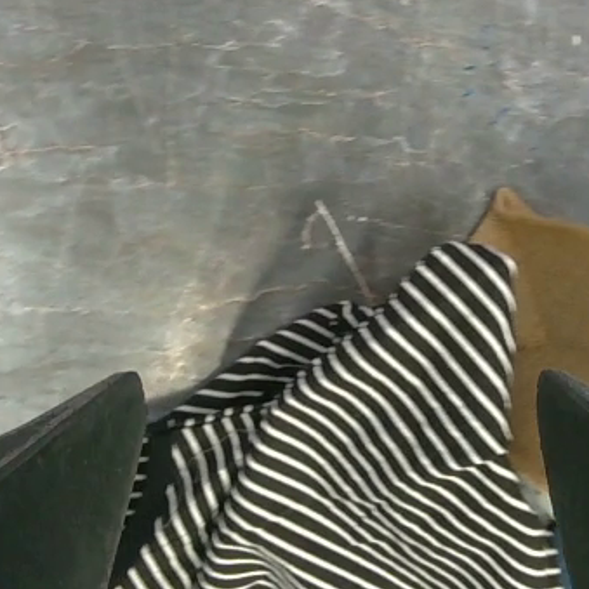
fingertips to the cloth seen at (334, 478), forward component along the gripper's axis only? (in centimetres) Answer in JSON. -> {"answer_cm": 5.8}
